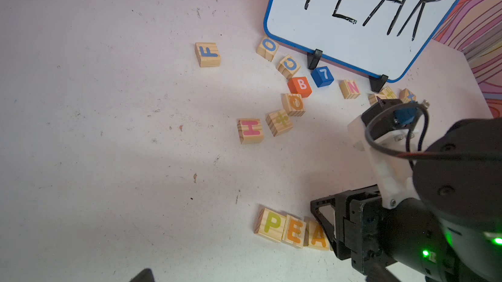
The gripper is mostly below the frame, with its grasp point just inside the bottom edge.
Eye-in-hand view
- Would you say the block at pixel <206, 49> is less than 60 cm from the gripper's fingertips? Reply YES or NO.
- YES
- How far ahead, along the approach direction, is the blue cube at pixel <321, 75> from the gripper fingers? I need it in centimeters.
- 32.0 cm.
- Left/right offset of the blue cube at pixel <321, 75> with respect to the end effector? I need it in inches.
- It comes to 4.8 in right.
